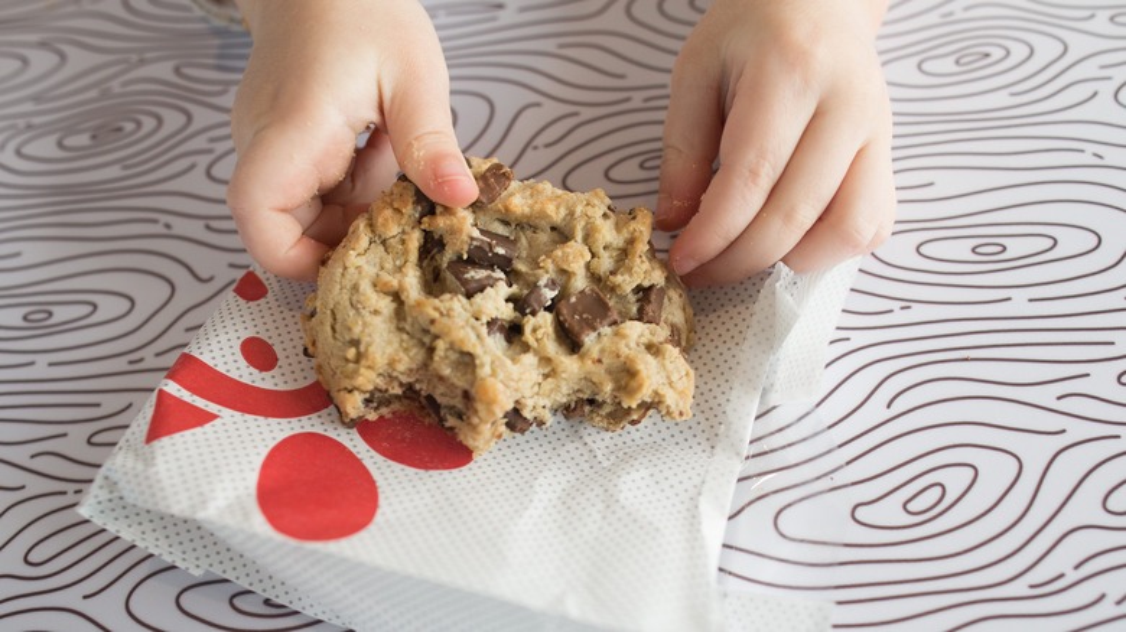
**Question:** Give your best guess for how wide the chocolate chunk cookie at column 503, row 312 is.
[1] 9 cm [2] 15 cm
**Answer:** 1

**Question:** How far does the chocolate chunk cookie at column 503, row 312 lie from the point of view of this shot?
[1] 21 cm [2] 12 cm [3] 36 cm
**Answer:** 3

